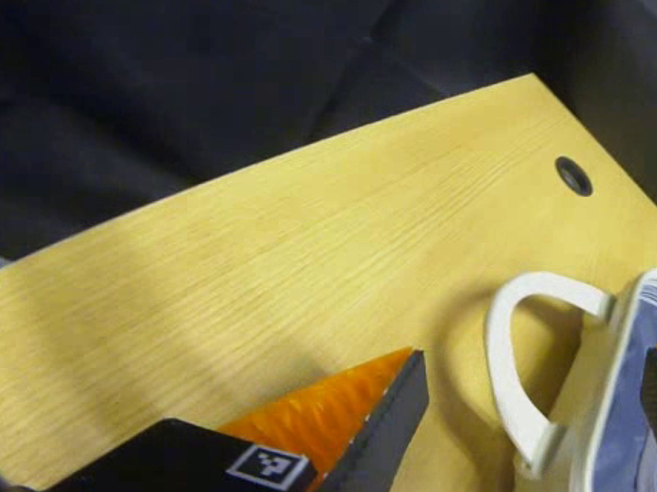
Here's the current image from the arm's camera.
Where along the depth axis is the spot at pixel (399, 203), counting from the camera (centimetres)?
Looks like 27.1 centimetres.
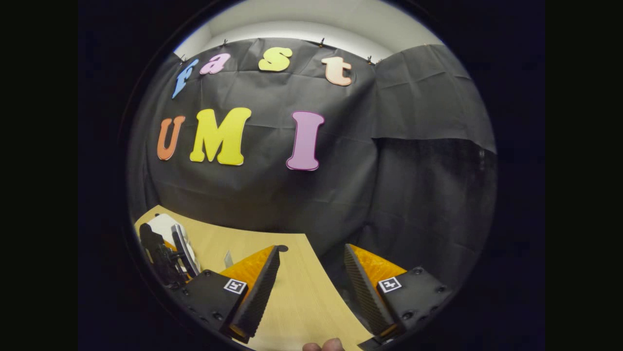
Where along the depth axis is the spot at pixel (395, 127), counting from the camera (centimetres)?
Looks like 76.9 centimetres.
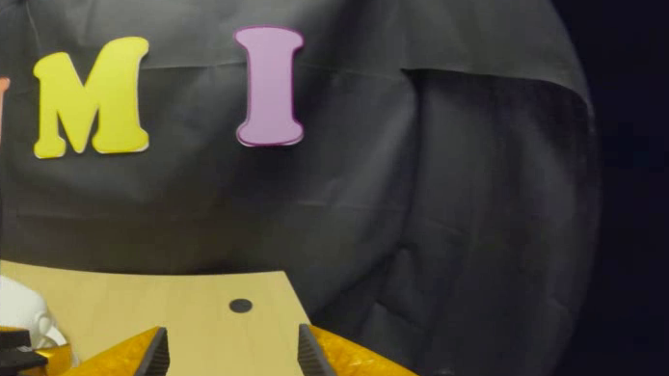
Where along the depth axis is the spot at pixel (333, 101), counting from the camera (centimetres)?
Looks like 77.6 centimetres.
